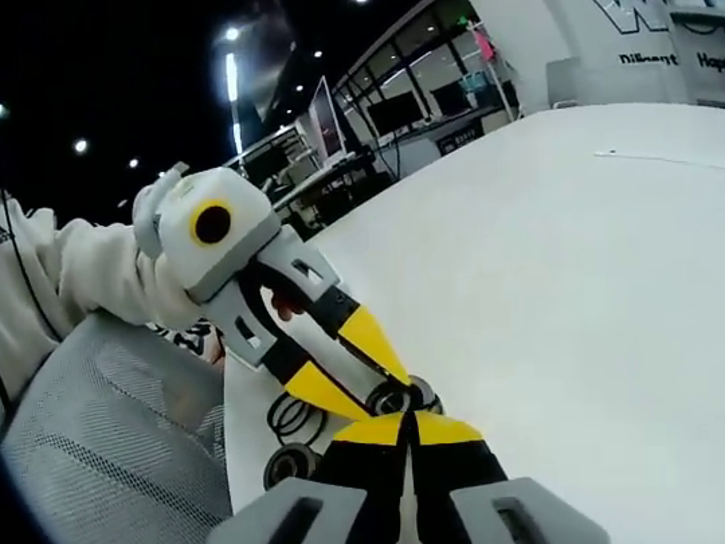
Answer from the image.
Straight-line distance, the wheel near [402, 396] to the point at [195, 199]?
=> 6.1 in.
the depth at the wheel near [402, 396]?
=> 5.3 in.
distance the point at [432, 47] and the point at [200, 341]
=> 161.1 in.
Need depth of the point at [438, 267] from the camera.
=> 10.2 in.
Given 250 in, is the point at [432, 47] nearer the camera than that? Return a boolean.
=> True
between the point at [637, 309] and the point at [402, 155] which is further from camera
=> The point at [402, 155].
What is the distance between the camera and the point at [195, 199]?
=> 5.4 in.
